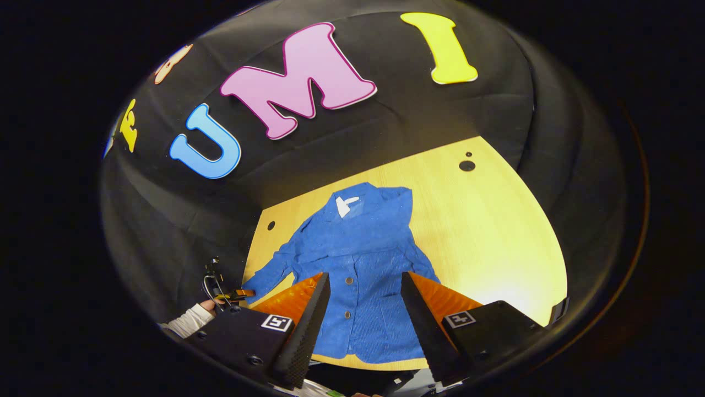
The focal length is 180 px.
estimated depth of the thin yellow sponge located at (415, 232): Not in view
viewer distance to the point at (417, 176): 55.4cm
table in view: Yes
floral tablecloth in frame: No
